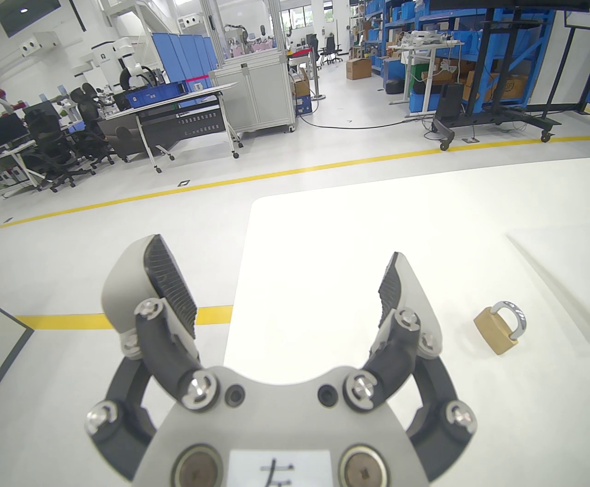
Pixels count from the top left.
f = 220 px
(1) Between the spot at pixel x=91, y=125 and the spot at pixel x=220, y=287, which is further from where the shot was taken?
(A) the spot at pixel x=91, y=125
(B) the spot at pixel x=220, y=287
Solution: A
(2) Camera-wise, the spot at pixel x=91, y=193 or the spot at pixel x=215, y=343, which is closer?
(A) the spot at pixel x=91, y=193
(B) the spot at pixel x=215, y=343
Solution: B
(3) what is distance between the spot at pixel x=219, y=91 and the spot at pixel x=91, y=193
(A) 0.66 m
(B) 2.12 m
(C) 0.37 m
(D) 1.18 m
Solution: B
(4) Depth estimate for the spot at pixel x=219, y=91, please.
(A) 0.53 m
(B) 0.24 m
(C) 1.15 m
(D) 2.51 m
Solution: D
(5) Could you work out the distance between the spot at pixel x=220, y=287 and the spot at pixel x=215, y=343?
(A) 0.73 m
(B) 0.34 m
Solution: B
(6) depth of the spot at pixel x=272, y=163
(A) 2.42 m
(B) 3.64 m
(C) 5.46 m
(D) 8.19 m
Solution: A
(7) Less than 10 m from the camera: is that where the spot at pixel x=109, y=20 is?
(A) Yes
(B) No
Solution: A
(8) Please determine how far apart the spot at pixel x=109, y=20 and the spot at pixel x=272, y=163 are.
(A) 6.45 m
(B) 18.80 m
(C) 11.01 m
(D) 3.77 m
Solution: A
